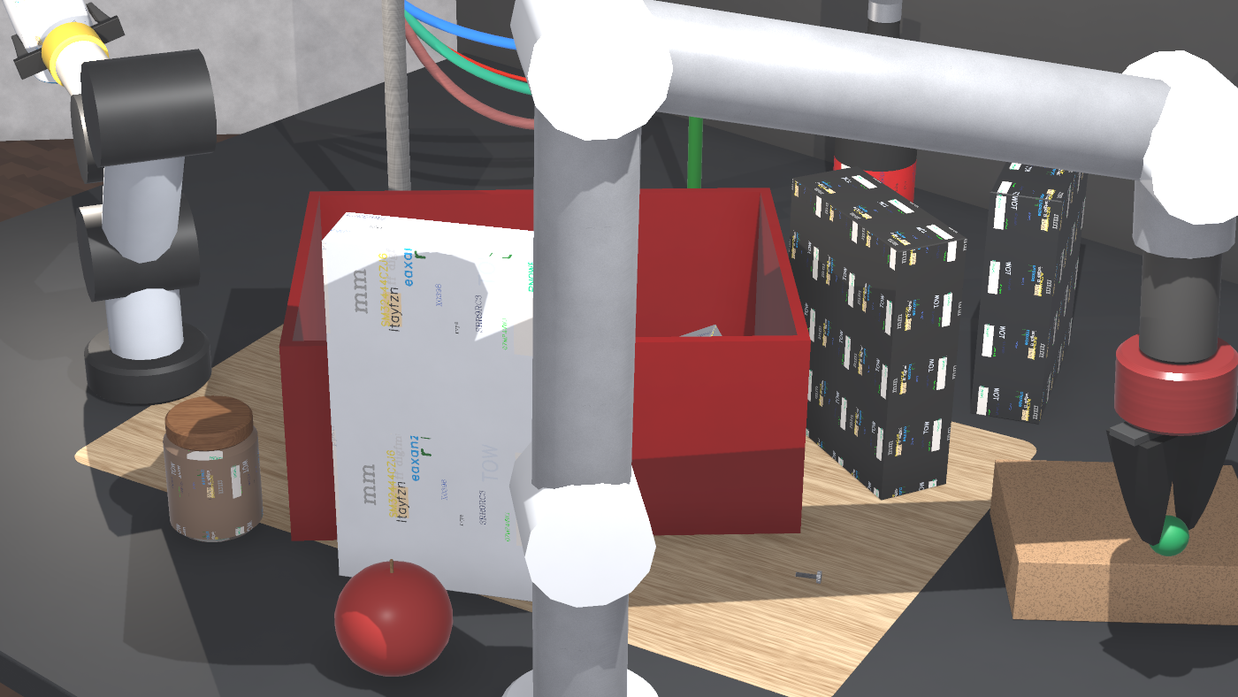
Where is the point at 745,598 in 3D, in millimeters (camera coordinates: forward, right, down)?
(1716, 95, 188)

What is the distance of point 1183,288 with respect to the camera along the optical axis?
144.9cm

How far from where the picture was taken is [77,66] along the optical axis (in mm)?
2167

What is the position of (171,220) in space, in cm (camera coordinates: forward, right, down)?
(190.0, -37.3, -10.7)

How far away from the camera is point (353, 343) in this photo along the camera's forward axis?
1.644m

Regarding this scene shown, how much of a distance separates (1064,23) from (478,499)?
0.901 meters

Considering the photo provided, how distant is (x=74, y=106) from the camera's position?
2.089 m

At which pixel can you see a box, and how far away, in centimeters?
(1027, 288), 191.6 centimeters

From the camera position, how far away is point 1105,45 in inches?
87.86

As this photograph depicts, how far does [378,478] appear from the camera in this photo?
66.56 inches

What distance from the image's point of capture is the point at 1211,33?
2154 mm

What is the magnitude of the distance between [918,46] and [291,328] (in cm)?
58.9

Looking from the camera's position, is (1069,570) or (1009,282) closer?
(1069,570)

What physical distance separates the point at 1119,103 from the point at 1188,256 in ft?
0.379

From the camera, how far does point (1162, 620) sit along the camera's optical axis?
5.542 ft

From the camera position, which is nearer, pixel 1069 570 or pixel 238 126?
pixel 1069 570

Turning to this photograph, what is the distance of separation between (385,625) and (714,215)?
57.2 cm
